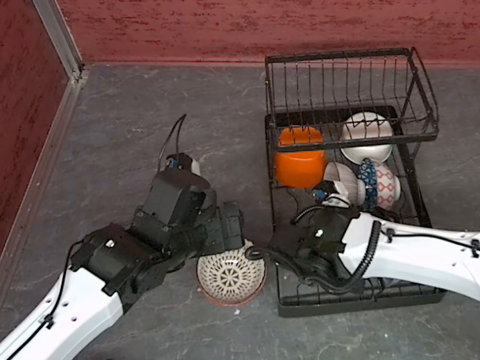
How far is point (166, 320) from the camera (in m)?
0.849
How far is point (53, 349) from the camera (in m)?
0.460
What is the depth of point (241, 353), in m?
0.819
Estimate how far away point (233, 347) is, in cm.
82.3
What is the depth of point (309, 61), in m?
0.895
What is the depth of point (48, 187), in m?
1.026
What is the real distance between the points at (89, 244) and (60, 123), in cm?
73.7
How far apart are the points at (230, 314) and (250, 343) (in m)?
0.059
